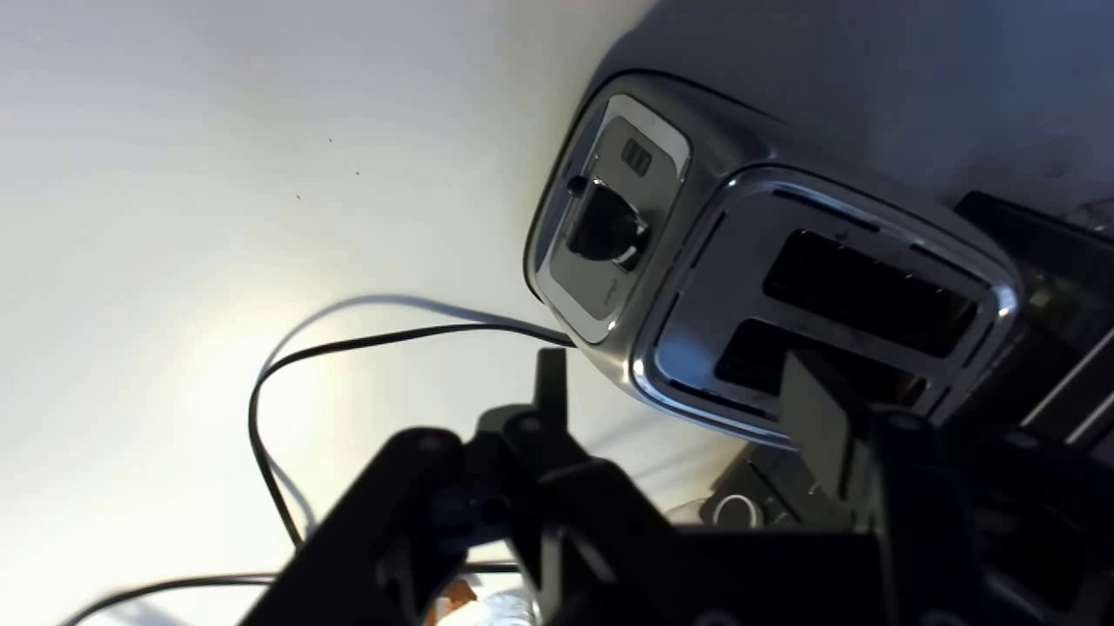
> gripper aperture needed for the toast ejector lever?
0.037 m
